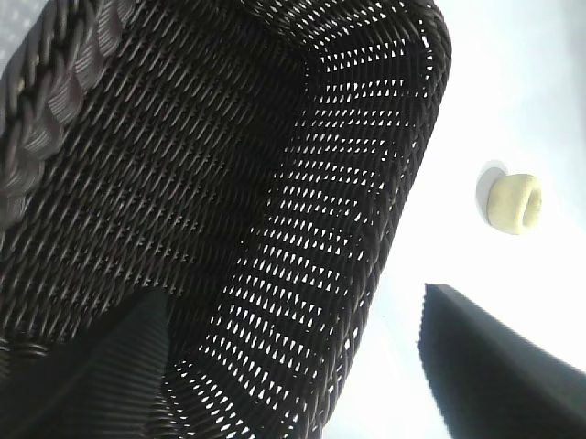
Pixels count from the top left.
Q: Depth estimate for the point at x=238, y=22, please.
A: about 30.1 cm
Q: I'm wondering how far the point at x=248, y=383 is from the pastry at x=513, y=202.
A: about 35.5 cm
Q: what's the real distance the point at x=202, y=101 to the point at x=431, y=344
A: about 22.2 cm
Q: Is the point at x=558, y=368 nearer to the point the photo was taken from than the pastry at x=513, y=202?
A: yes
